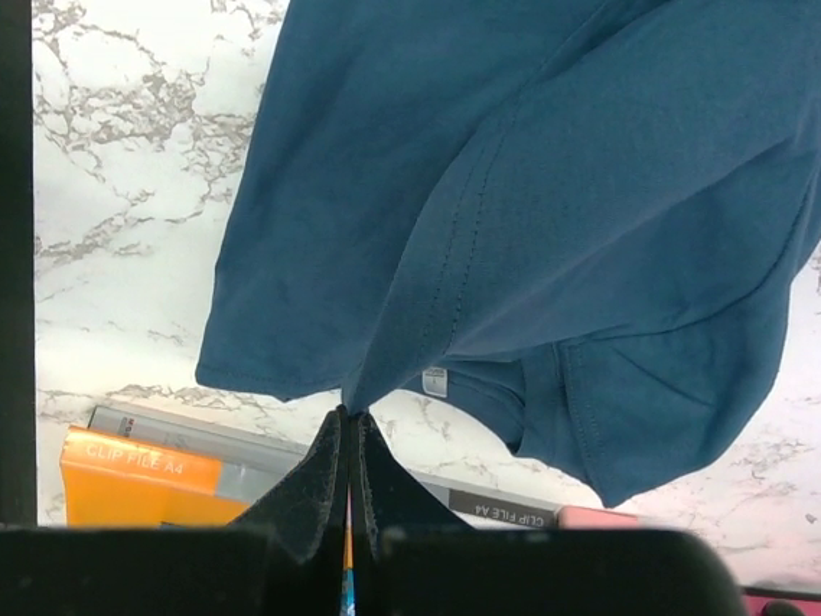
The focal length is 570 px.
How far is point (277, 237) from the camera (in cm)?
24.4
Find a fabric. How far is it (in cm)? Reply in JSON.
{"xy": [547, 188], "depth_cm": 17.9}
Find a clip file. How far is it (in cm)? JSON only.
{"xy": [143, 476], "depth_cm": 31.9}
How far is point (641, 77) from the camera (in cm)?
18.4
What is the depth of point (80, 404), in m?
0.332
